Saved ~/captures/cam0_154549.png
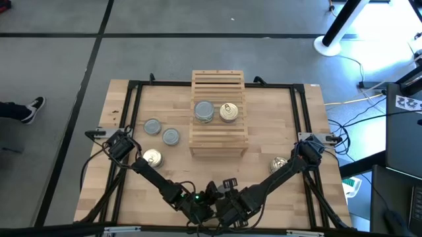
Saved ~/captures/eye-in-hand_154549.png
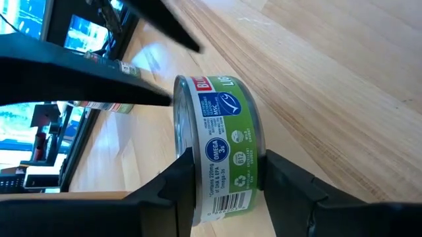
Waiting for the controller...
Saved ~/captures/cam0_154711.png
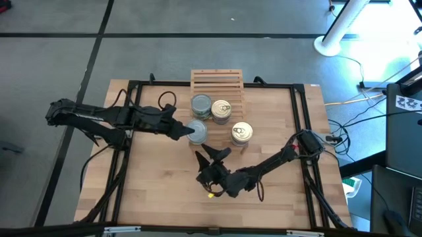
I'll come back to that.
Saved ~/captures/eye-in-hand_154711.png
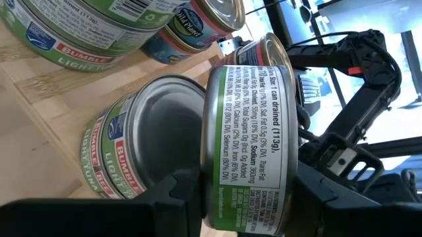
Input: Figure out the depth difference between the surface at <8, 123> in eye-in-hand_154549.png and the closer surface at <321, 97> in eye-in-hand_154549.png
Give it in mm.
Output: 2611
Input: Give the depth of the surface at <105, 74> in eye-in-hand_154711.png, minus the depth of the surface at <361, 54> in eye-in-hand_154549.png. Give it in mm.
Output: 64
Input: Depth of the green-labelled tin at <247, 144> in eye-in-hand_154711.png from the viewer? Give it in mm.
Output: 74
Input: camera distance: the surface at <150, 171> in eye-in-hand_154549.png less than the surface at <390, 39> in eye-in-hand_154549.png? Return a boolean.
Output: false
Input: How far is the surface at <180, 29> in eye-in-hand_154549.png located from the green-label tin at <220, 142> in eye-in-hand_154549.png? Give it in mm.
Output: 52
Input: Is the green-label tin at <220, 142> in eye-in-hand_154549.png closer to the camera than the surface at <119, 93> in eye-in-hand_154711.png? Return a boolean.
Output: true
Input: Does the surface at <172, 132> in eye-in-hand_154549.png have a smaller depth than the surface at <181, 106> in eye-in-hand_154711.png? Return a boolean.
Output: false
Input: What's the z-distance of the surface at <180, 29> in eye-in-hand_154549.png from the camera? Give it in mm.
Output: 93
